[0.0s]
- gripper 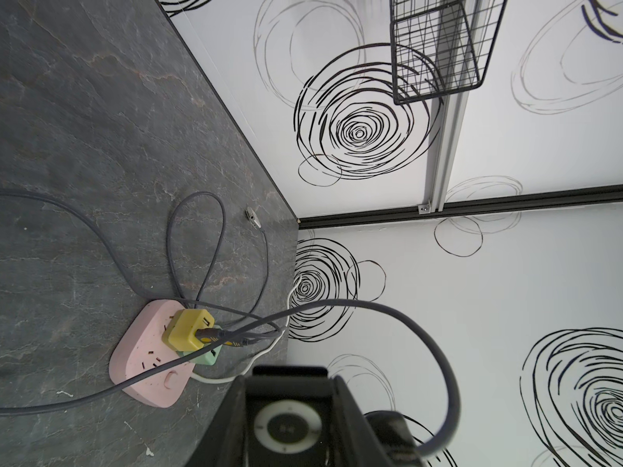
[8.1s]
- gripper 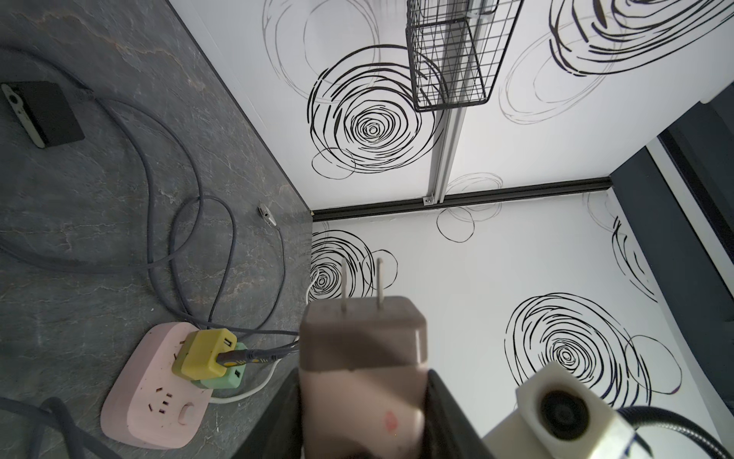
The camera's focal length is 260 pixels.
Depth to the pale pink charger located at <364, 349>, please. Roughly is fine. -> 77 mm
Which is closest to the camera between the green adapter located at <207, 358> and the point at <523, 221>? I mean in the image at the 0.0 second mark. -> the green adapter located at <207, 358>
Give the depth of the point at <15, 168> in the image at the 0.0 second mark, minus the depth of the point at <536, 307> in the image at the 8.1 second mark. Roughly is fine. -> -513 mm
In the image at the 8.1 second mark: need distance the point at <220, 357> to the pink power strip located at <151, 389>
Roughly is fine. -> 58 mm
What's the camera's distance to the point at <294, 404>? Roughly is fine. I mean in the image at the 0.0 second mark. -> 78 mm
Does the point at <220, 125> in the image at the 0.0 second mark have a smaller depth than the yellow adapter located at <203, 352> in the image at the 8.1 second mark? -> no
